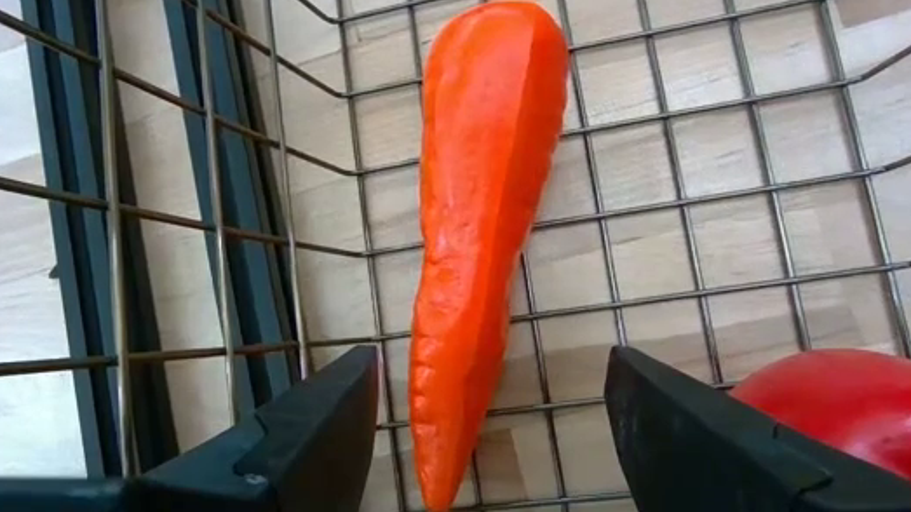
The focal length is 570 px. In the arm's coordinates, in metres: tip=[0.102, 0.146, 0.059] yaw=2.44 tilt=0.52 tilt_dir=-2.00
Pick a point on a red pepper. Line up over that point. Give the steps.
Red pepper: at (887, 408)
Spot straight below the gripper: (487, 373)
Error right in the image ≈ 0.070 m
Error up in the image ≈ -0.005 m
Image right, in the arm's axes = (cos(yaw), sin(yaw)) = (cos(2.44), sin(2.44)) = (-0.764, 0.645)
Image up, in the arm's axes = (-sin(yaw), cos(yaw)) = (-0.645, -0.764)
Move = error right × image right + error up × image up = 0.070 × (-0.764, 0.645) + (-0.005) × (-0.645, -0.764) = (-0.050, 0.049) m
New position = tip + move = (0.102, 0.146) + (-0.050, 0.049) = (0.052, 0.195) m
Distance to move = √((-0.050)² + 0.049²) = 0.070 m
Lined up to begin with (within 0.02 m)? 0.070 ≥ 0.02, so no
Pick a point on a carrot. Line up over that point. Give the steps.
Carrot: at (497, 68)
Spot straight below the gripper: (487, 373)
Error right in the image ≈ 0.005 m
Error up in the image ≈ 0.073 m
Image right, in the arm's axes = (cos(yaw), sin(yaw)) = (cos(2.44), sin(2.44)) = (-0.764, 0.645)
Image up, in the arm's axes = (-sin(yaw), cos(yaw)) = (-0.645, -0.764)
Move = error right × image right + error up × image up = 0.005 × (-0.764, 0.645) + 0.073 × (-0.645, -0.764) = (-0.051, -0.053) m
New position = tip + move = (0.102, 0.146) + (-0.051, -0.053) = (0.051, 0.093) m
Distance to move = √((-0.051)² + (-0.053)²) = 0.074 m
Lined up to begin with (within 0.02 m)? 0.074 ≥ 0.02, so no
